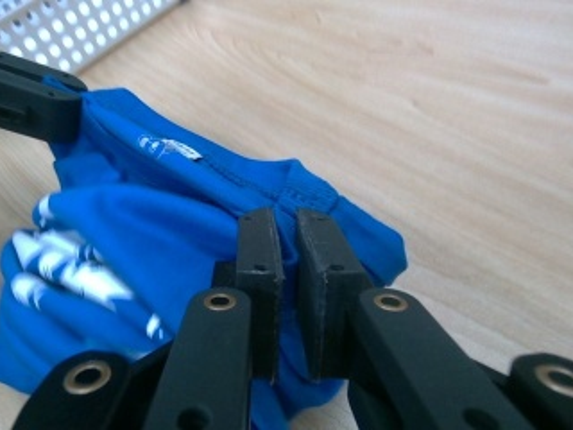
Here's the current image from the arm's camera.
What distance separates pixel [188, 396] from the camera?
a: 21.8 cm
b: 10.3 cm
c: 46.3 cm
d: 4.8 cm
d

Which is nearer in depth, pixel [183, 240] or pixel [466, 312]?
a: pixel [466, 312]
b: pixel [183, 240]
b

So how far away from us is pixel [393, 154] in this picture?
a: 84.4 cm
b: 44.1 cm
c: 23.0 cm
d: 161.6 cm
c

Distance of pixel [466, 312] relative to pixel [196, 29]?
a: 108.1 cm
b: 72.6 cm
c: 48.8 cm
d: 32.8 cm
d

